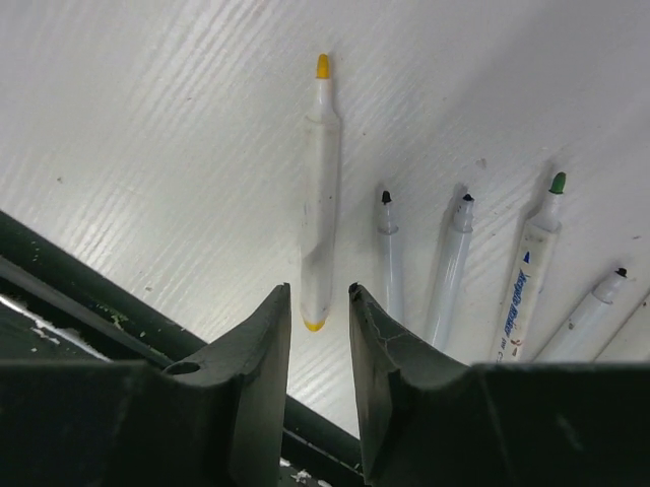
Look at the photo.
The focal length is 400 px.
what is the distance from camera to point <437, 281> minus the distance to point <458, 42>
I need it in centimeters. 4.4 cm.
